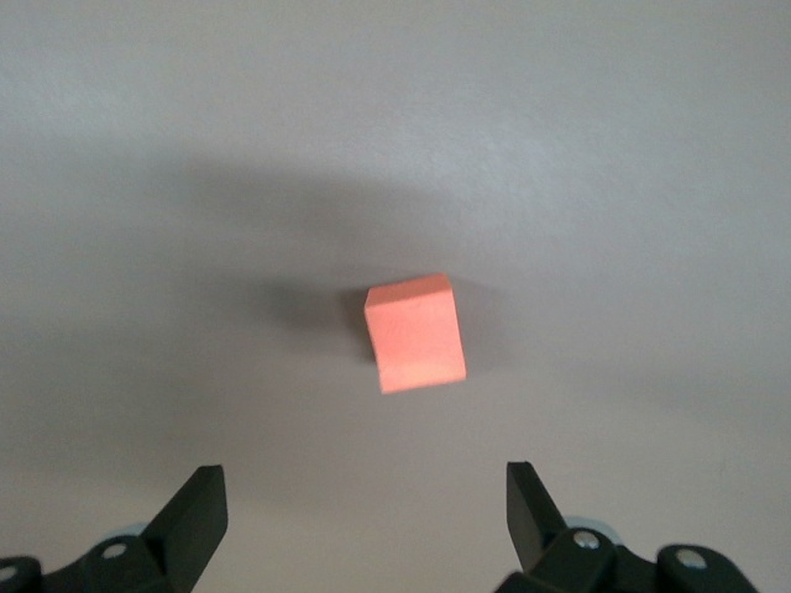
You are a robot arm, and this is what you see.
To grasp the orange block, what opening width is needed?
5.9 cm wide.

